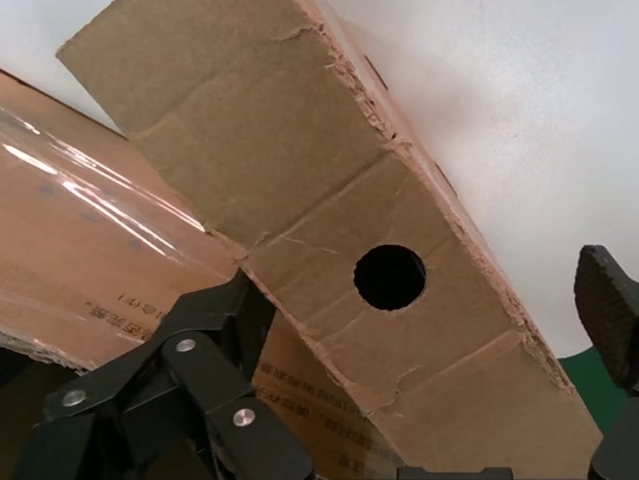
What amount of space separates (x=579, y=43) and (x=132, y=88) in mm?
310

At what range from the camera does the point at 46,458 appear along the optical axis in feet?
0.29

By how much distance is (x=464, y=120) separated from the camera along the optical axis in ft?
1.14

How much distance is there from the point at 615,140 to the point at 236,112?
1.065 ft

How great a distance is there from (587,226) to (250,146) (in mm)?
329

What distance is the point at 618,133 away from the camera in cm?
34.4

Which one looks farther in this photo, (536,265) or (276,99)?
(536,265)

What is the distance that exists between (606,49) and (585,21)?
2.4cm

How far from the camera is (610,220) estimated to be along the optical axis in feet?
1.21

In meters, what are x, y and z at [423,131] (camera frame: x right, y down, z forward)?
(0.073, -0.075, 0.352)

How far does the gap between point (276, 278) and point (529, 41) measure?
0.28 meters

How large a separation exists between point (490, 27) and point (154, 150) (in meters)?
0.27

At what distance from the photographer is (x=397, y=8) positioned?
32.3cm

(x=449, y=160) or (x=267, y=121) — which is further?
(x=449, y=160)

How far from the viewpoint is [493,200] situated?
0.37m

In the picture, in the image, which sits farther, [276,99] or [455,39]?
[455,39]

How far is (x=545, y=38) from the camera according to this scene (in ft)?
1.06

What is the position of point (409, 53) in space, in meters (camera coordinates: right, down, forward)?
(0.060, -0.123, 0.333)

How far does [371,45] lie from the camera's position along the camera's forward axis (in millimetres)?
333

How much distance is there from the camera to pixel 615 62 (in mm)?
326

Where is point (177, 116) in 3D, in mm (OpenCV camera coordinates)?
(-33, -29, 126)
